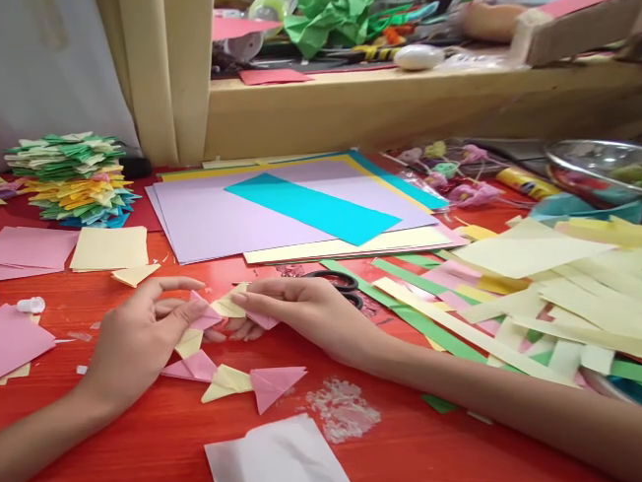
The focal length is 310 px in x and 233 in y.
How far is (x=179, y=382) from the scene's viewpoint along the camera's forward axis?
19.0 centimetres

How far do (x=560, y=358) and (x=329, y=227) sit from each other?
23.0 centimetres

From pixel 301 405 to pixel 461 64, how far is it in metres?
0.59

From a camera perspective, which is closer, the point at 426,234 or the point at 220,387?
the point at 220,387

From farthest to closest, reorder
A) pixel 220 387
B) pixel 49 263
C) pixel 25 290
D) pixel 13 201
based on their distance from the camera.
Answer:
pixel 13 201 → pixel 49 263 → pixel 25 290 → pixel 220 387

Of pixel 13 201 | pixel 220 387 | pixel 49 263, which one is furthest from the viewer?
pixel 13 201

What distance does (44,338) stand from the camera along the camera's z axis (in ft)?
0.60

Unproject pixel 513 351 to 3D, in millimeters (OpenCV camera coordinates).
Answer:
(137, 115, 300)

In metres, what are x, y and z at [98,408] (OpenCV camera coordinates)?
(-0.117, 0.124, 0.129)

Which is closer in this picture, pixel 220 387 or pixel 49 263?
pixel 220 387

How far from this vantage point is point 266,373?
0.656 feet

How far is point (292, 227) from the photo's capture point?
38.5 cm

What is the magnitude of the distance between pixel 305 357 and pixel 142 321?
0.445 ft

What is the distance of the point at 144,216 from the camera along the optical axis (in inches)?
13.93

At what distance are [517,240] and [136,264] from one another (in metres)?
0.38

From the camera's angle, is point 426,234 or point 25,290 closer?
point 25,290

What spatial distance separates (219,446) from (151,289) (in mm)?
137

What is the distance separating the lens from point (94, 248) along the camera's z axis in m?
0.28

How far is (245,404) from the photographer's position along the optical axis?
0.634 ft

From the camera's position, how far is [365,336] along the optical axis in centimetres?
21.7

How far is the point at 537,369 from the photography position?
0.29 m

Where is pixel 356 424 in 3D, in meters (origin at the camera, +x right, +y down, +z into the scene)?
(0.026, 0.158, 0.209)

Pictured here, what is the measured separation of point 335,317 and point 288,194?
27.7cm
